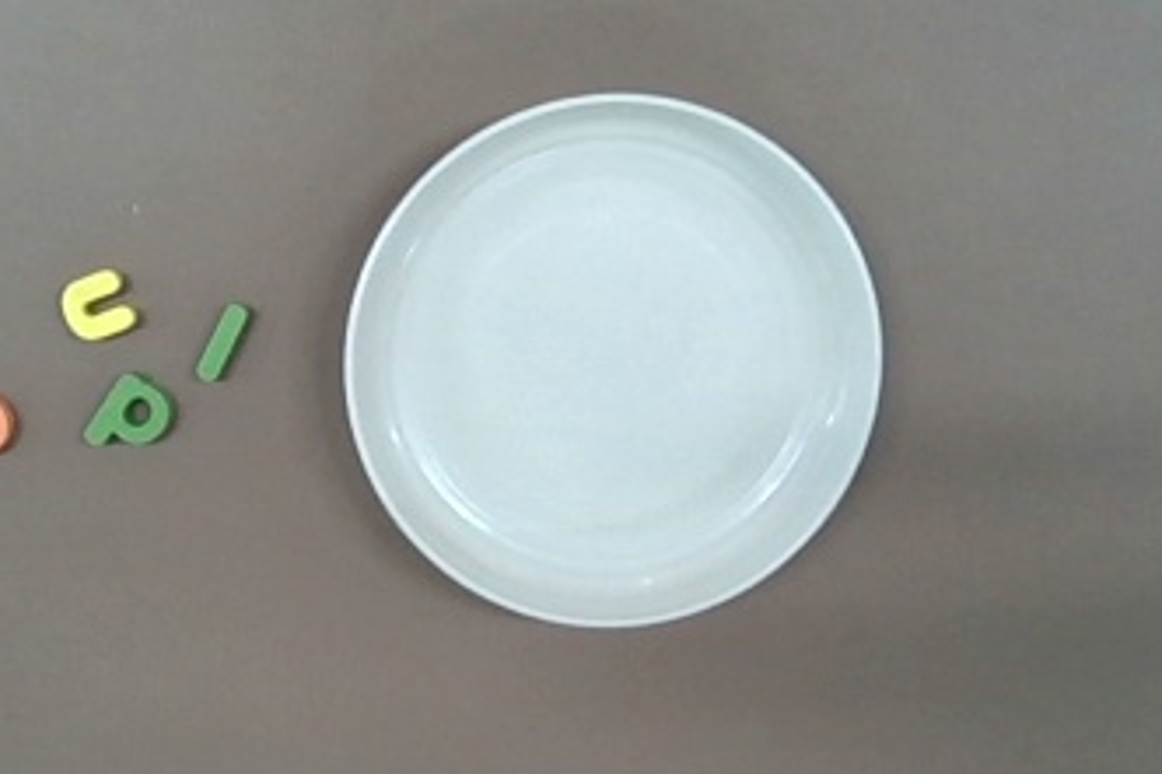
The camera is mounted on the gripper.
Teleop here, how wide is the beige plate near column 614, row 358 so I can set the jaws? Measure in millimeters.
My estimate is 199 millimeters.

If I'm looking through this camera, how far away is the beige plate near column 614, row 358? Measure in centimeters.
Around 52.1 centimeters.

